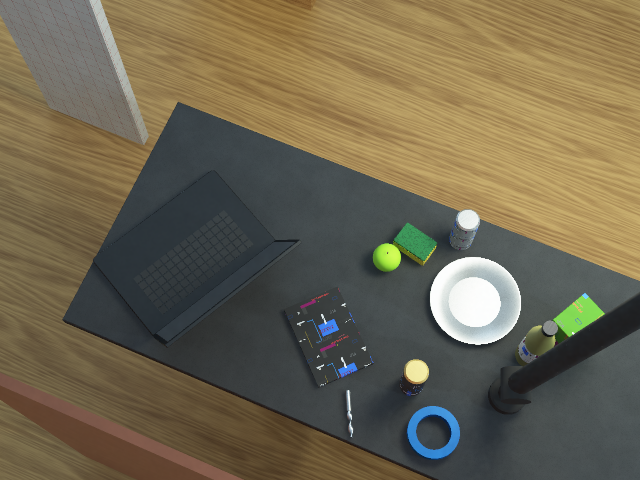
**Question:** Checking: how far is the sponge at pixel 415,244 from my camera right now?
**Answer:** 2.33 m

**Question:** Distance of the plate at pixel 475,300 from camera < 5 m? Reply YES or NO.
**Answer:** YES

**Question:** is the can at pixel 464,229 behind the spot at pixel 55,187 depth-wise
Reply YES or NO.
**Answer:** NO

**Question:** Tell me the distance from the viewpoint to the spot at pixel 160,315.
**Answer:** 2.30 m

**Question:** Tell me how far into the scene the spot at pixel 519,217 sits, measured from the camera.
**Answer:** 3.20 m

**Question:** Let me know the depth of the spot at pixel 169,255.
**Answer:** 2.34 m

